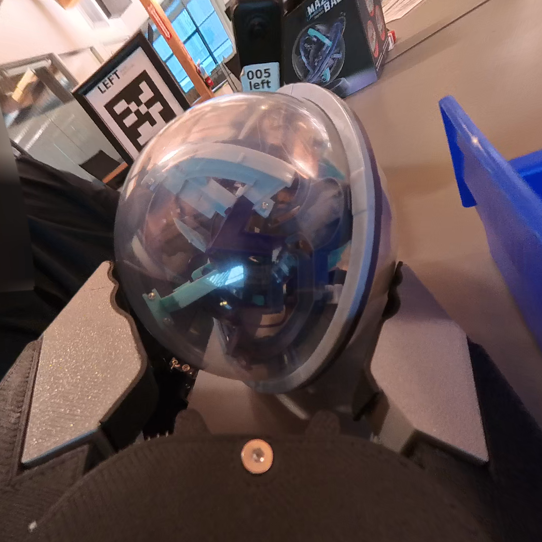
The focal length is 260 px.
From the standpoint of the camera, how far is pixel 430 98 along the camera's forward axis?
350 mm

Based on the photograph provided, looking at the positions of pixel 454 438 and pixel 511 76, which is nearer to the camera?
pixel 454 438

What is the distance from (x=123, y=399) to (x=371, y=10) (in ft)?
2.243

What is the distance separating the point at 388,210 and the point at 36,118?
16.510 ft

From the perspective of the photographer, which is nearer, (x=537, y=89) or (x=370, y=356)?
(x=370, y=356)

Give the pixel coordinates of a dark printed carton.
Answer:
[333,31]

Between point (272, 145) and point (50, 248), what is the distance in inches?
13.26

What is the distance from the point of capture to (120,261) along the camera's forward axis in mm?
118

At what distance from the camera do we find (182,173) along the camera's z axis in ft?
0.361

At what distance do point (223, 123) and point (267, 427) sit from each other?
17.4 cm

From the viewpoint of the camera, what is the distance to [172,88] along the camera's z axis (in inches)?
27.84

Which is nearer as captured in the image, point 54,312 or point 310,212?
point 310,212

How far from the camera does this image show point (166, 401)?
0.323m

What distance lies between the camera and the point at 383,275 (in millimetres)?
106

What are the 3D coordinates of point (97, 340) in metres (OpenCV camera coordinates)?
(-0.053, 0.021, 0.076)

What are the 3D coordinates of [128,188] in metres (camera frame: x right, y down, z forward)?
(-0.067, -0.038, 0.119)

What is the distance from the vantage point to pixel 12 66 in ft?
10.692

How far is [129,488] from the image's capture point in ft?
0.142
